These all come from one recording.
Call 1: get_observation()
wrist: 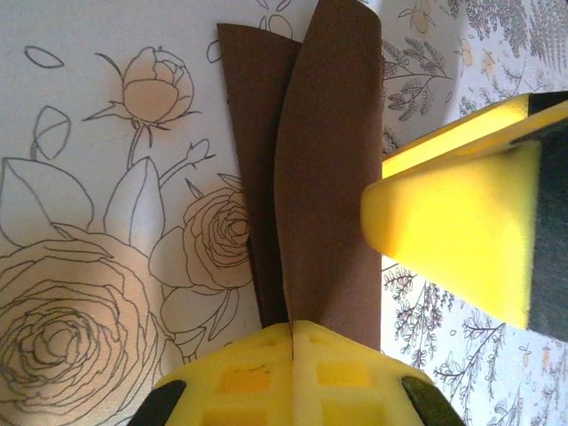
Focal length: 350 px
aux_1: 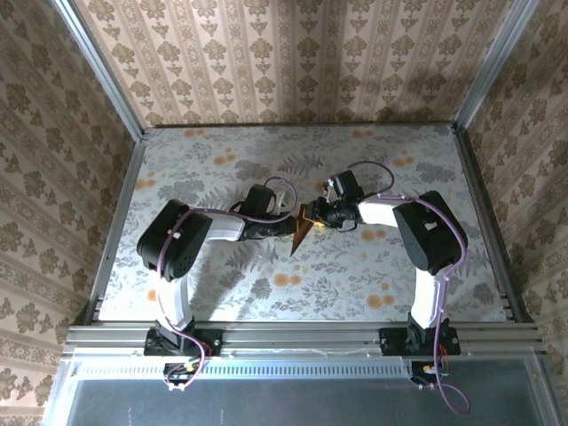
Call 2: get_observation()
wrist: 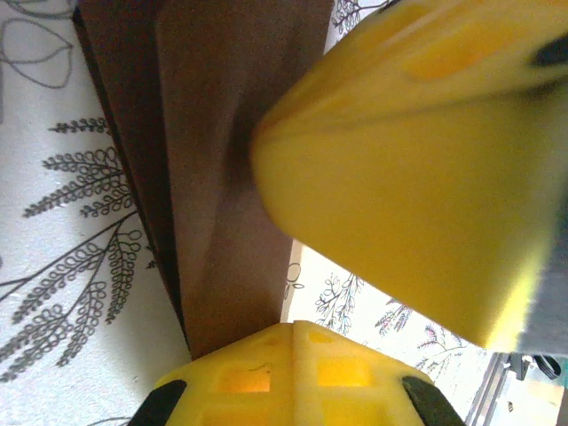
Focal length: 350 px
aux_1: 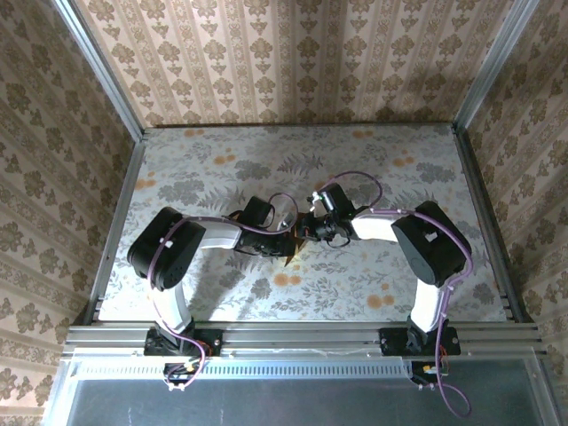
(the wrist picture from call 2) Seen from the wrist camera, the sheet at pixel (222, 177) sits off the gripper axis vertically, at 1.8 inches up.
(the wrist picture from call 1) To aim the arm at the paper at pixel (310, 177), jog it 0.2 inches right and 1.4 inches up.
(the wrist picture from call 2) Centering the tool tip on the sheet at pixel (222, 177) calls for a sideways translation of 0.6 inches left.
